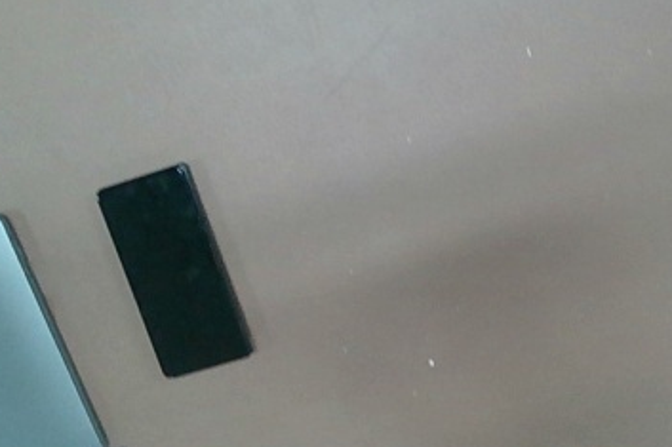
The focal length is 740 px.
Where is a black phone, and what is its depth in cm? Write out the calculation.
Position in the image: (155, 212)
Edges: (140, 177), (211, 365)
Apparent size = sqrt((211 - 140)^2 + (365 - 177)^2) = 201 px
Actual size ≈ 15.5 cm
Depth = focal length * actual size / apparent size = 740 * 15.5 / 201 = 57.1 cm
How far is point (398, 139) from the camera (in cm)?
55.0
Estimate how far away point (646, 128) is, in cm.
55.1
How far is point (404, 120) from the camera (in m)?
0.548
